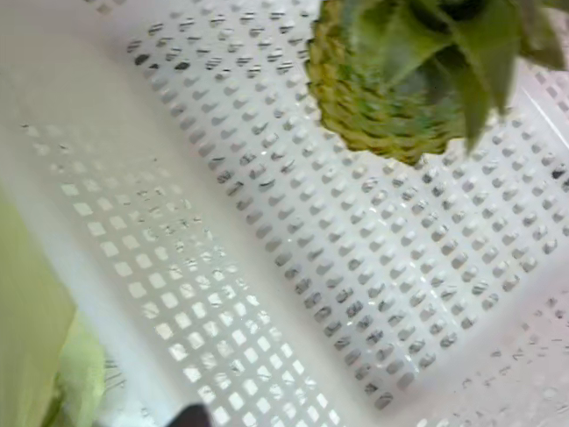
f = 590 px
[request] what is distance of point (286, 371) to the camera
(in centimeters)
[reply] 33.9 cm
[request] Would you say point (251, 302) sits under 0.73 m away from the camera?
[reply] yes
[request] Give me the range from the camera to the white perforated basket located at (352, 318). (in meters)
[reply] 0.361 m
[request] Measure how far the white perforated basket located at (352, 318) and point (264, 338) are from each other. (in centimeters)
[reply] 5.2 cm
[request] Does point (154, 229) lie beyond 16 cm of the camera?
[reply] yes
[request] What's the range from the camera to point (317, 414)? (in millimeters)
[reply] 333 mm
